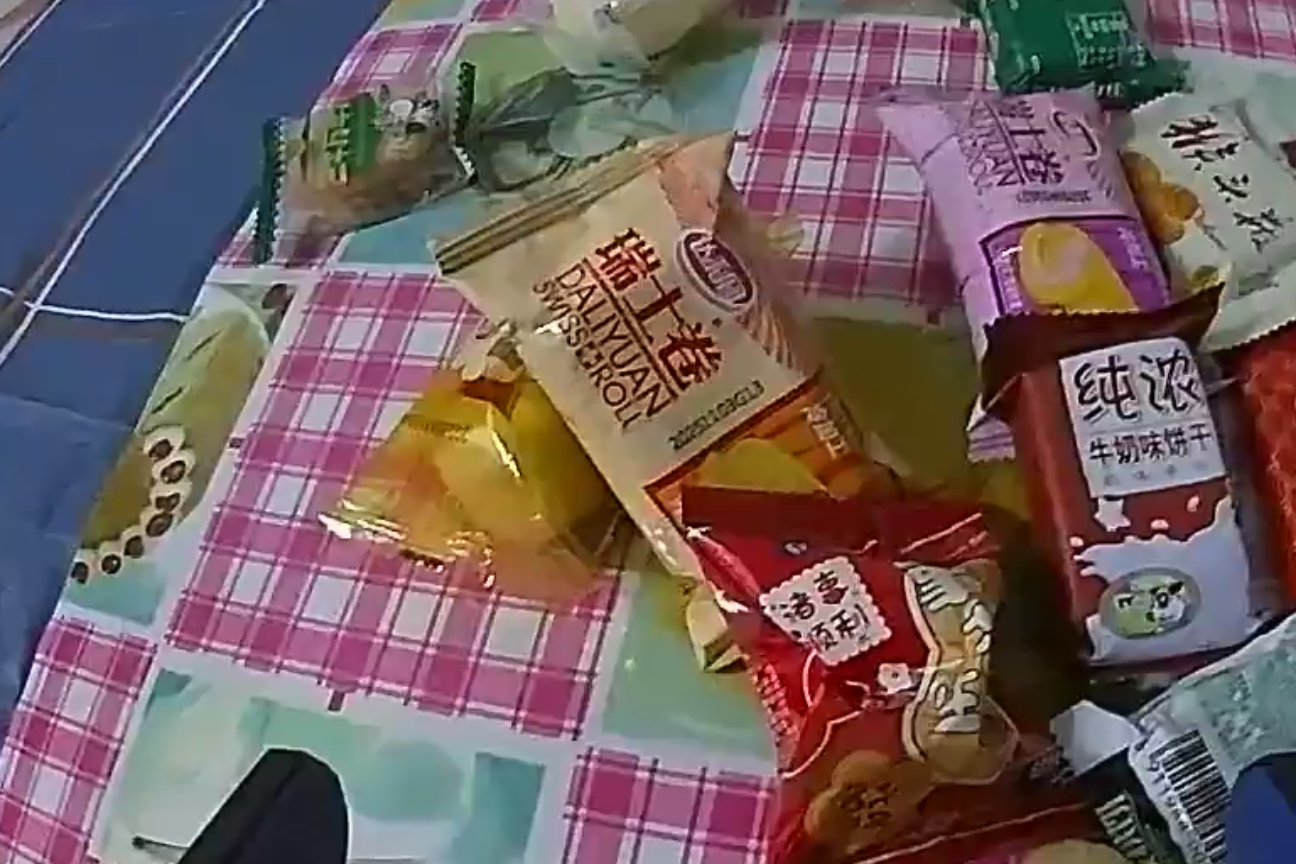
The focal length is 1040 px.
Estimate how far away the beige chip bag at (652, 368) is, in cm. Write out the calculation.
True size ≈ 5.0 cm
Opposite edges: (560, 412), (792, 302)
Size in the image = √((792 - 560)² + (412 - 302)²) = 257 px
Distance from the camera = focal length · true size / size in the image = 1040 · 5.0 / 257 = 20.2 cm
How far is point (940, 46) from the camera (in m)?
0.321
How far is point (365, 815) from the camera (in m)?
0.208
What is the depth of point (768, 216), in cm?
28.7
